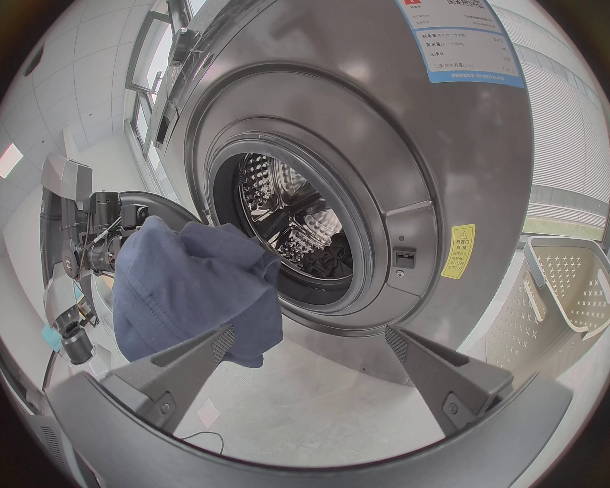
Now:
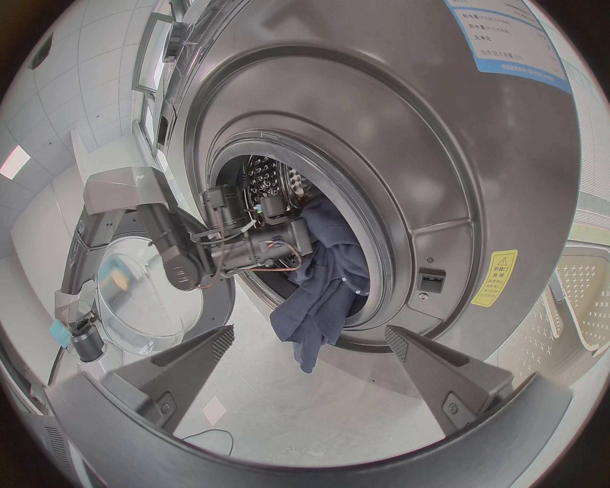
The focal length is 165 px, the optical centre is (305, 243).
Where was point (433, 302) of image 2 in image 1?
[409, 278]
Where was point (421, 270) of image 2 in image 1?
[395, 248]
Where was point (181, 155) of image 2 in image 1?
[181, 153]
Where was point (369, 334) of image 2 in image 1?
[357, 319]
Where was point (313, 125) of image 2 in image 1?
[303, 129]
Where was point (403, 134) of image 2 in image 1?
[372, 136]
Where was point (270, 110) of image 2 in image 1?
[268, 115]
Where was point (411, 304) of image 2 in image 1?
[390, 281]
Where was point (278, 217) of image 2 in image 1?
moved
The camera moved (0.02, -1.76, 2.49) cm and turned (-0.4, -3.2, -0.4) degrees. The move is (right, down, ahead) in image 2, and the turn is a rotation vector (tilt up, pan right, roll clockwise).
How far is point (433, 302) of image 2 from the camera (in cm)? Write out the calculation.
In image 1: (409, 278)
Lens distortion: too large to triangulate
Depth ≈ 12.2 cm
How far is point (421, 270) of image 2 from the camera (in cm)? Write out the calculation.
In image 1: (395, 248)
Lens distortion: too large to triangulate
Depth ≈ 11.8 cm
